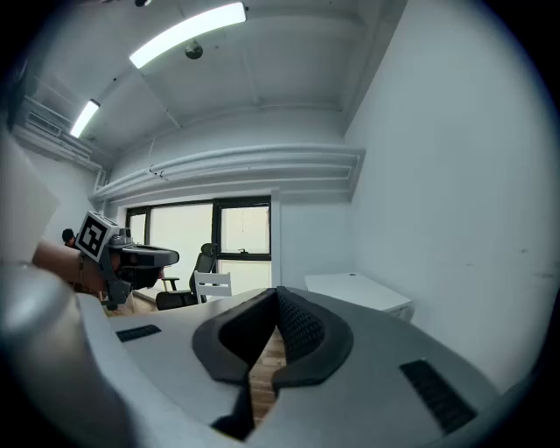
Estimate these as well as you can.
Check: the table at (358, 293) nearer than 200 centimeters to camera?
yes

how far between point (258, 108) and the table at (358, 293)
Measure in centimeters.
261.7 centimeters

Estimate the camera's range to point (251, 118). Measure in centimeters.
169.4 centimeters

